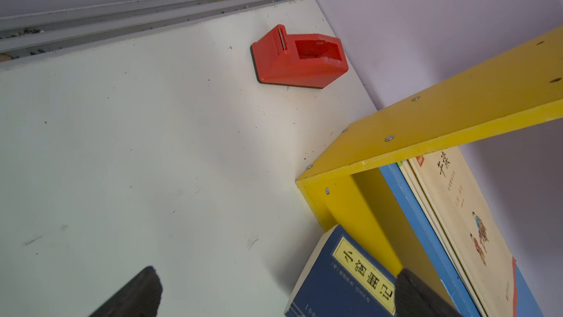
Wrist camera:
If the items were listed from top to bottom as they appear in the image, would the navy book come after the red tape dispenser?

Yes

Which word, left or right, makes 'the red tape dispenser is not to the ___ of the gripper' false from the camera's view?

Right

